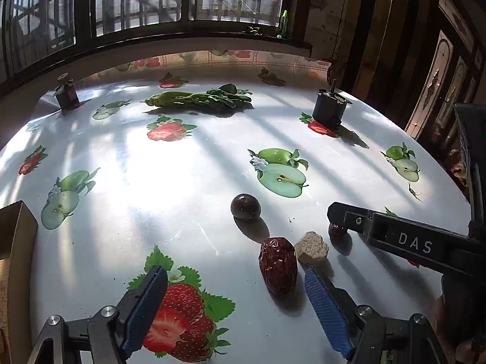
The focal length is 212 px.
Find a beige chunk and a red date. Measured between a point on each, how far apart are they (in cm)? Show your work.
Beige chunk: pixel (312, 247), depth ~ 16.2 cm
Red date: pixel (277, 264), depth ~ 14.3 cm
Gap across the image ~ 3.3 cm
Depth gap = 16.2 - 14.3 = 1.9 cm
Distance = sqrt(gap across the image**2 + depth gap**2) = sqrt(3.3**2 + 1.9**2) = 3.8 cm
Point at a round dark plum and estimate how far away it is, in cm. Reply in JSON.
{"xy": [246, 208], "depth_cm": 18.0}
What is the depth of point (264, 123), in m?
0.324
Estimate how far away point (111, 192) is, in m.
0.201
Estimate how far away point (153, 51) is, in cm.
82.3
